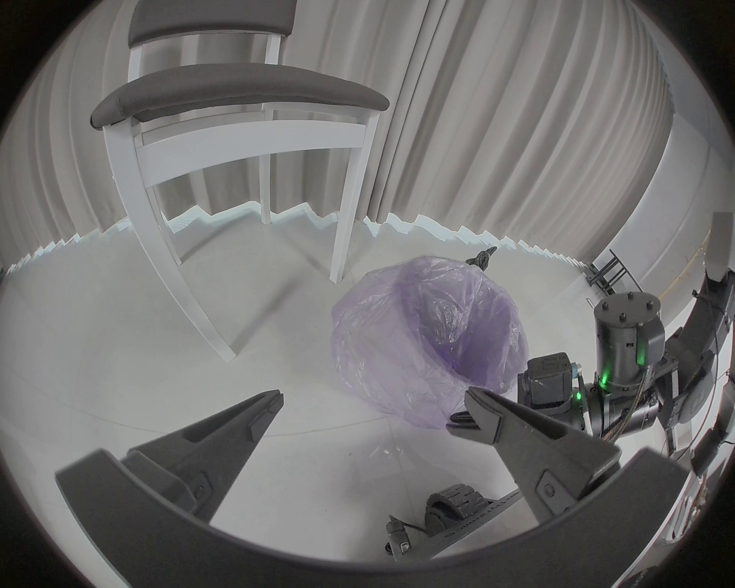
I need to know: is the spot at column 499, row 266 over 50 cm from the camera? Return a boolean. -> True
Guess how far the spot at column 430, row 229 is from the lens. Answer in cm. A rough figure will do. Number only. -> 93
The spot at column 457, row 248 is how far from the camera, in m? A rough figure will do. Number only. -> 0.88
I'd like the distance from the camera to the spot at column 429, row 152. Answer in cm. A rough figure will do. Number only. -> 62
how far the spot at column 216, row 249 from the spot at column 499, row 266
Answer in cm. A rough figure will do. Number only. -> 120
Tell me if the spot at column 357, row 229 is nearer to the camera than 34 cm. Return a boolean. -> False
